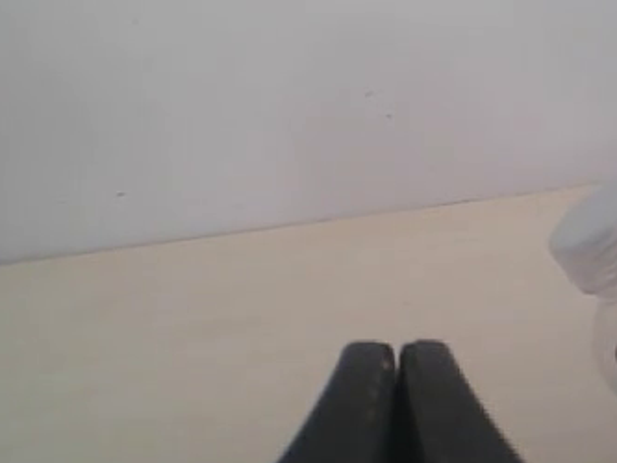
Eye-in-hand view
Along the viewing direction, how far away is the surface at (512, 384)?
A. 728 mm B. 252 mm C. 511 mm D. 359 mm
C
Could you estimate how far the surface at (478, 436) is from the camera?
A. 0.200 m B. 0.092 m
B
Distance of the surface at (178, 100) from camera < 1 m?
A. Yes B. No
A
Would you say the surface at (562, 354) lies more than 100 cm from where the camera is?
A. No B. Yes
A
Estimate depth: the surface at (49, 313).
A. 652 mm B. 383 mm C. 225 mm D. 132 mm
A
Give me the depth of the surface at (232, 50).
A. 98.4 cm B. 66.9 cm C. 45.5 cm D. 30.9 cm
B
